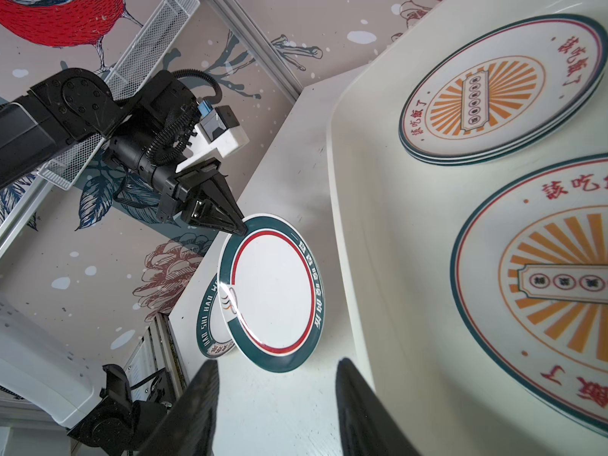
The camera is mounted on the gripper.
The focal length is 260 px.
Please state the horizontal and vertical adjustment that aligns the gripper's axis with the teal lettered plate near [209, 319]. 12.9 cm left, 29.7 cm down
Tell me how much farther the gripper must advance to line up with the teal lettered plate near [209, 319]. 31.1 cm
